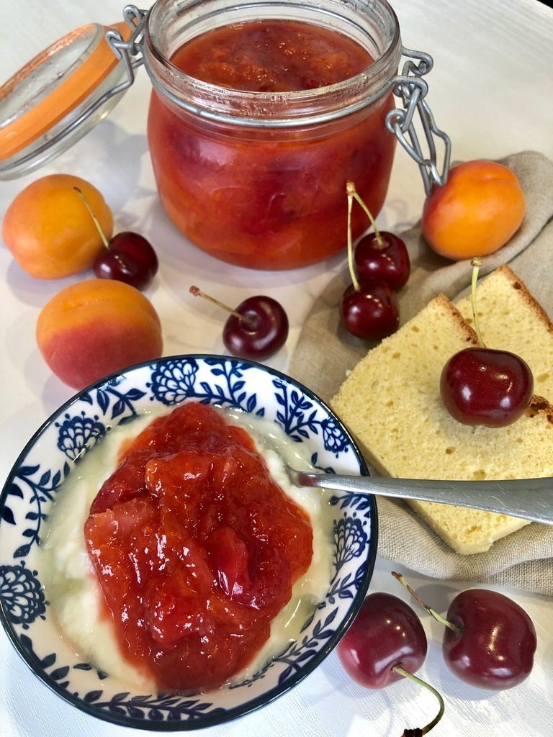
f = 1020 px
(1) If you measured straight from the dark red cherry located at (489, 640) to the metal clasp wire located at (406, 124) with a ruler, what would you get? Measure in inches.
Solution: 6.5
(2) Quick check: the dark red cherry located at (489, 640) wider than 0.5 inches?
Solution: Yes.
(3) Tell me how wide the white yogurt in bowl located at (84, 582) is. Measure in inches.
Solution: 3.3
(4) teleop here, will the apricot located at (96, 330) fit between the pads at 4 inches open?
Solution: Yes.
